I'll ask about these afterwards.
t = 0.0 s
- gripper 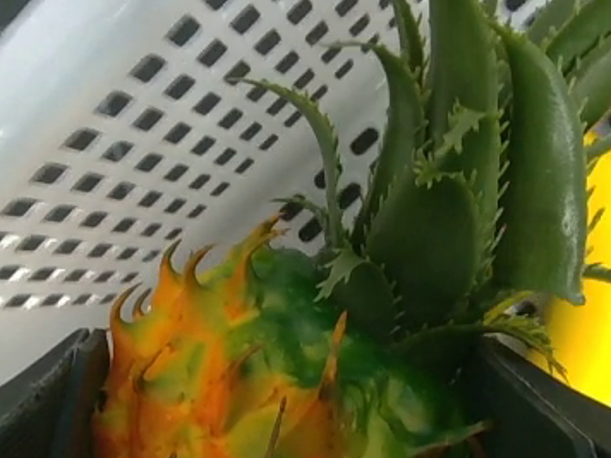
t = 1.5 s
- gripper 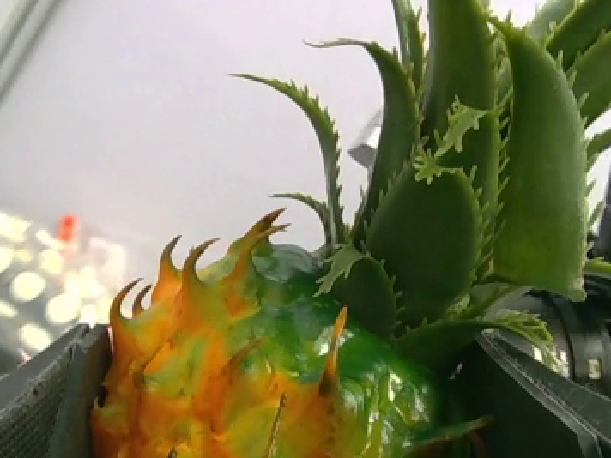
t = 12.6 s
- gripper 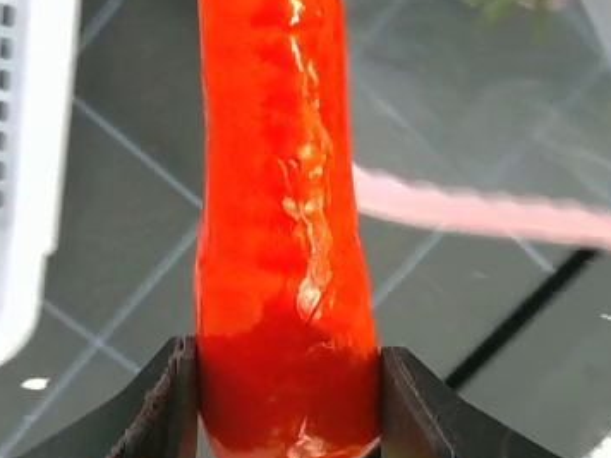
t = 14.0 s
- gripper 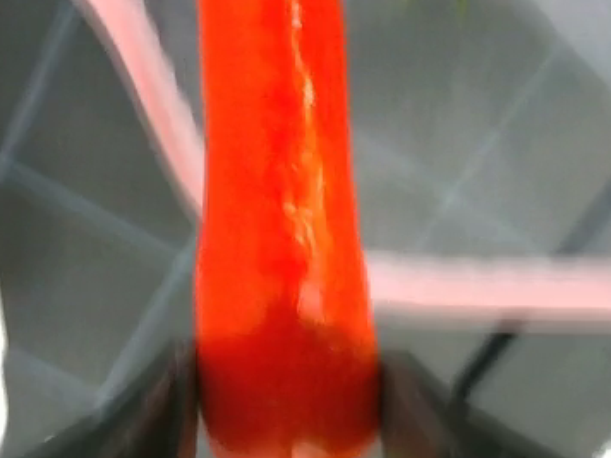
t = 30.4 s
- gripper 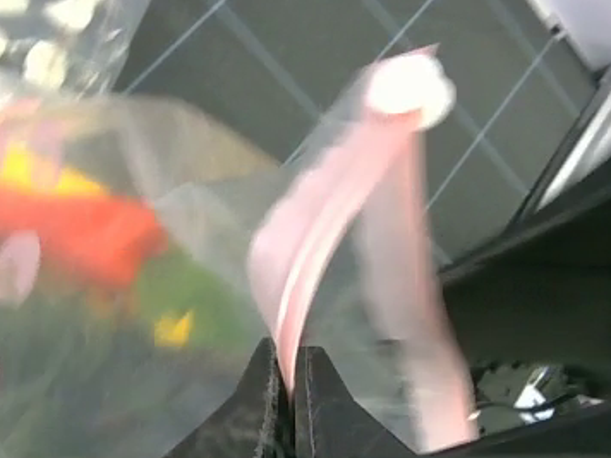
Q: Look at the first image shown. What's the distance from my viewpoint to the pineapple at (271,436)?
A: 11.0 centimeters
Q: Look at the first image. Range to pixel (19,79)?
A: 14.5 centimeters
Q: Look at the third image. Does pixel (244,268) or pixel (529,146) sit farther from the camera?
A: pixel (529,146)
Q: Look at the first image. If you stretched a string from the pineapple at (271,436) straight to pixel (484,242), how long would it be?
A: 5.1 centimeters
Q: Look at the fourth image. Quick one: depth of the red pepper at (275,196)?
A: 12.1 centimeters
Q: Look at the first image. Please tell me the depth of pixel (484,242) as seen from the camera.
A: 12.1 centimeters
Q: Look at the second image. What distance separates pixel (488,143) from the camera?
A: 11.4 centimeters
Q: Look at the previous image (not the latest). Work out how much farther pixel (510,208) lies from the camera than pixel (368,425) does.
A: 25.4 centimeters
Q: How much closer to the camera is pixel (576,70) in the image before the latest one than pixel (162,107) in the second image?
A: 41.0 centimeters
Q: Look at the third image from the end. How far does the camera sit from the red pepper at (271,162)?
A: 13.0 centimeters
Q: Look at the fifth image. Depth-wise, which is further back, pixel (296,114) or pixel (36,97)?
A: pixel (296,114)
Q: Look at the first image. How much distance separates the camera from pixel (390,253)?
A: 12.8 centimeters
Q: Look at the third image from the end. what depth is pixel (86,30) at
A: 35.0 centimeters
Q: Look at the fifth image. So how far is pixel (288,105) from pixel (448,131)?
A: 14.5 centimeters
